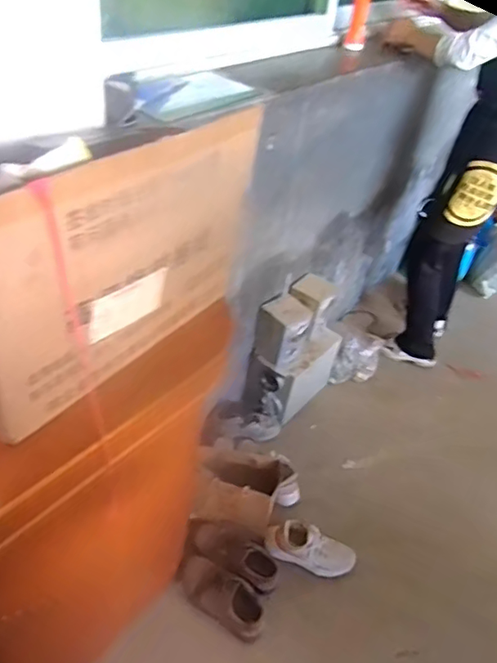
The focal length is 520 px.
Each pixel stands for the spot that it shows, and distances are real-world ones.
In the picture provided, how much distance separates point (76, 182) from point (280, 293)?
4.163 feet

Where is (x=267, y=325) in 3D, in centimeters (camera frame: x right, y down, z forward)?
(6.6, -2.0, 179.0)

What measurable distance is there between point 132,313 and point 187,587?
3.205ft

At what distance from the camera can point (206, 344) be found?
33.30 inches

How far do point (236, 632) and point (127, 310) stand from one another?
1.000m

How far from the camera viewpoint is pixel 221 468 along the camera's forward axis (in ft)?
4.768

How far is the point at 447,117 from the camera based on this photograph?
7.327 feet

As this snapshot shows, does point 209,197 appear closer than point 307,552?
Yes

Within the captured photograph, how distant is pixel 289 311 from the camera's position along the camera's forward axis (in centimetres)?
166.4

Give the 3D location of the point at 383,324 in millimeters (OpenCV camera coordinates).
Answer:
(634, -31, 2453)

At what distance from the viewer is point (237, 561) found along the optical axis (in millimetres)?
1402

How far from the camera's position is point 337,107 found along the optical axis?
4.792ft

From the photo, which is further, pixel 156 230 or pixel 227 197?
pixel 227 197

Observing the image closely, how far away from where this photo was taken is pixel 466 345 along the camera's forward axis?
2729mm

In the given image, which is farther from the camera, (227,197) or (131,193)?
(227,197)

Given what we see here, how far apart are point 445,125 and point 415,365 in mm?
1060

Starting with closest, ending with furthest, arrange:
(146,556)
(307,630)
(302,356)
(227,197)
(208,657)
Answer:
1. (227,197)
2. (146,556)
3. (208,657)
4. (307,630)
5. (302,356)

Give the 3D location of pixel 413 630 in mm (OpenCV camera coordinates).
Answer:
(446, 811, 1431)

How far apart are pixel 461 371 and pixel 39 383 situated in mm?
2268

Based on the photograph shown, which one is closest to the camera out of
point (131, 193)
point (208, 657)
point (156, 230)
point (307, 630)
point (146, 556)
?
point (131, 193)

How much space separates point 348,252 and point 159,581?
1405mm

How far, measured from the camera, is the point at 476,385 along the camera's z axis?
94.89 inches

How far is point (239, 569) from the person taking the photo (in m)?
1.396
